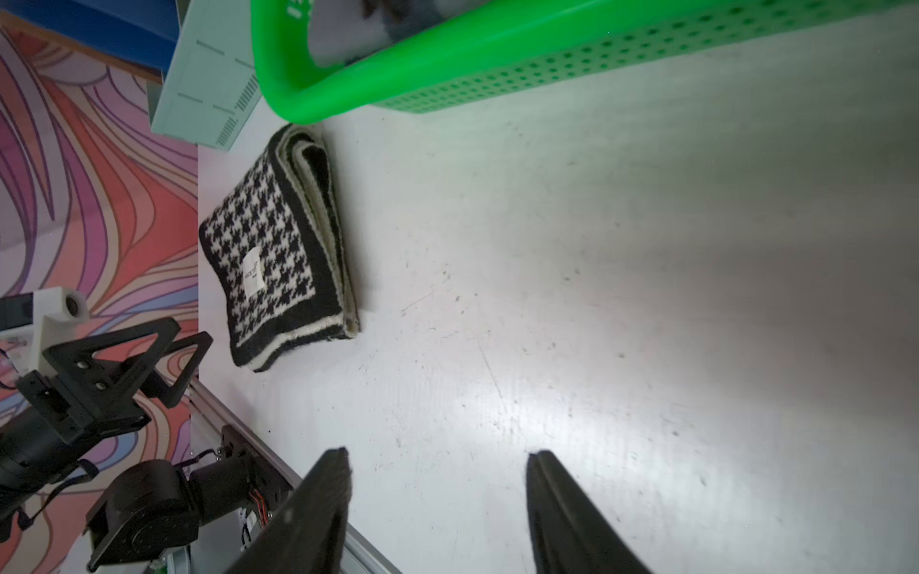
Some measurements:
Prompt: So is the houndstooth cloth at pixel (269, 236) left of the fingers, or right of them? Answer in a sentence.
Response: In this image, the houndstooth cloth at pixel (269, 236) sits on the gripper's left.

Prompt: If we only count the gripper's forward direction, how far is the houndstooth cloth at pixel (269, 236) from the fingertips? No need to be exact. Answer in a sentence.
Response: Measured along the approach axis, the fingertips are short of the houndstooth cloth at pixel (269, 236) by 23 cm.

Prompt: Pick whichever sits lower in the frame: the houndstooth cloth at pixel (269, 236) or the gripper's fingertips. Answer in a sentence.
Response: The gripper's fingertips are lower in the frame.

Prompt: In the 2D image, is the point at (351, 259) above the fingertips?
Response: Yes.

